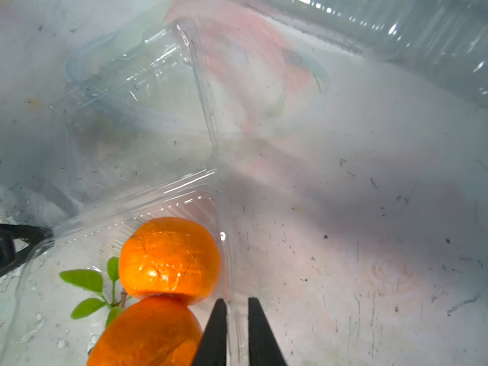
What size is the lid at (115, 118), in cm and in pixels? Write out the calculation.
True span: about 17.2 cm
Edge pixels: (55, 132), (211, 96)
Apparent span = sqrt((211 - 55)^2 + (132 - 96)^2) = 160 px
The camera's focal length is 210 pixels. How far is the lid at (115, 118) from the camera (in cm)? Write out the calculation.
Distance = focal length * true span / apparent span = 210 * 17.2 / 160 = 22.6 cm
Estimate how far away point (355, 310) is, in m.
0.17
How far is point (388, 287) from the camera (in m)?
0.17
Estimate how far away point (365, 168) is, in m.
0.18
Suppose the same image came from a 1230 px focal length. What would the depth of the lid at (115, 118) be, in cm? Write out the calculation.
Distance = focal length * true span / apparent span = 1230 * 17.2 / 160 = 132.2 cm
